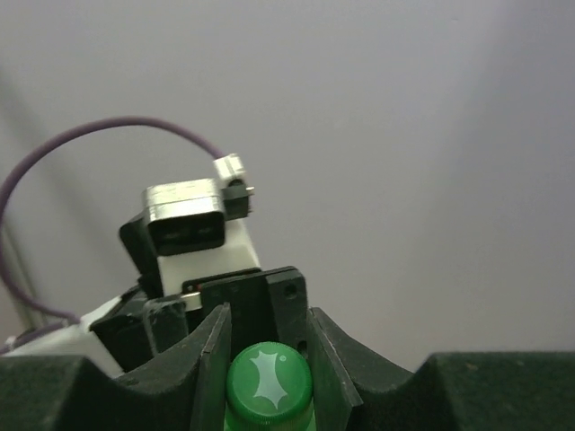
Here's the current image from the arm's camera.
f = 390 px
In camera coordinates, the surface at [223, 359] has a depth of 0.087 m.
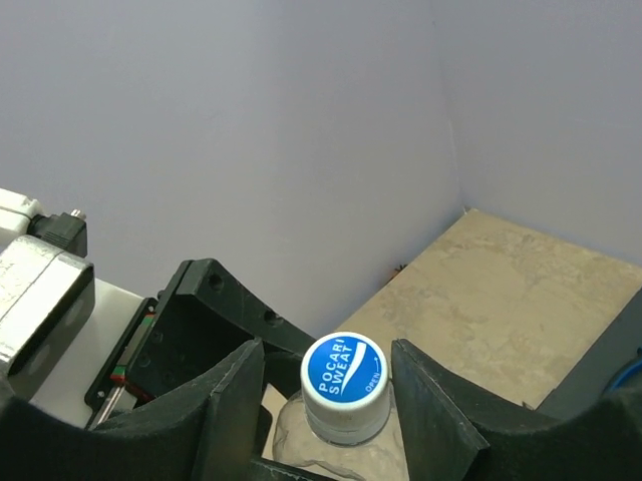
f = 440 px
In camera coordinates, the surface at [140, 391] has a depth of 0.174 m.
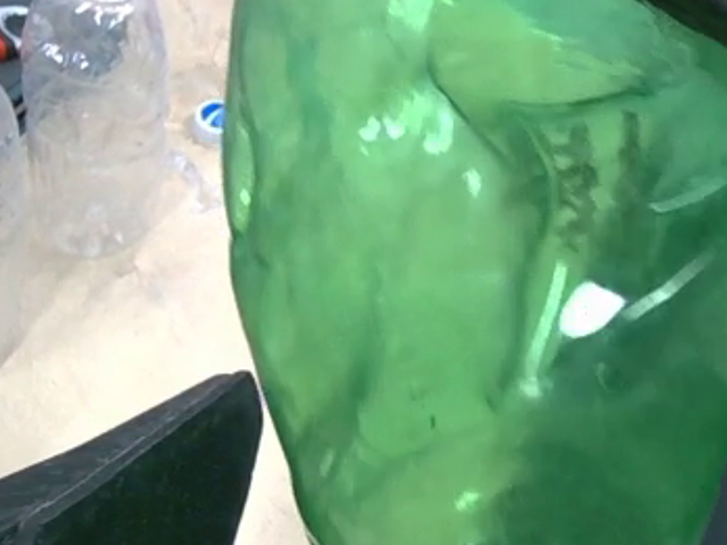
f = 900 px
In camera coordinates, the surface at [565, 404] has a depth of 0.085 m.
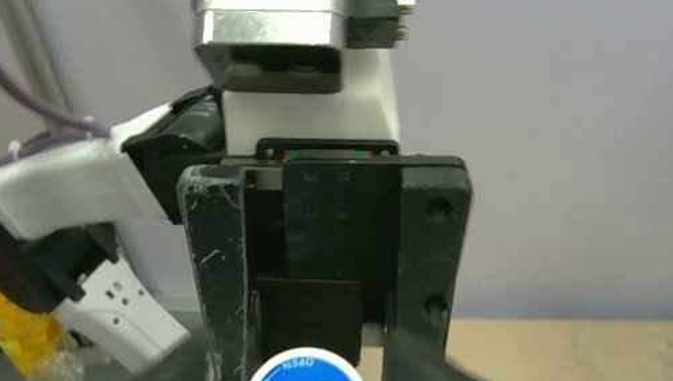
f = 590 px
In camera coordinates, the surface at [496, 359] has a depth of 0.743 m.
